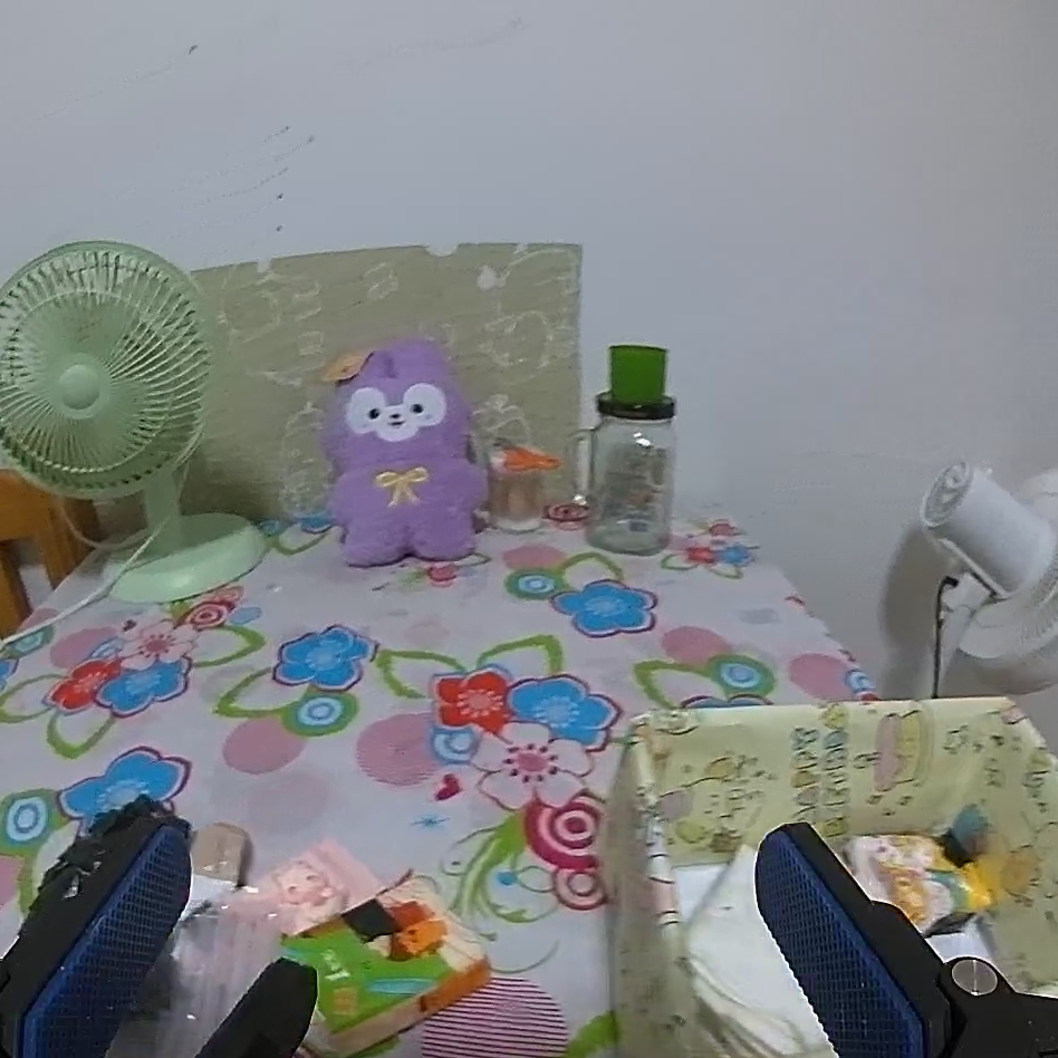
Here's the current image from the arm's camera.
Q: Say how far the white fan @ (1049, 559) is from the yellow printed paper box @ (709, 781).
A: My estimate is 64.1 centimetres.
Q: Which is the more faraway one, the purple plush toy or the yellow printed paper box?
A: The farther one is the purple plush toy.
Q: Tell me the distance from the camera to the white fan.
A: 56.7 centimetres, roughly.
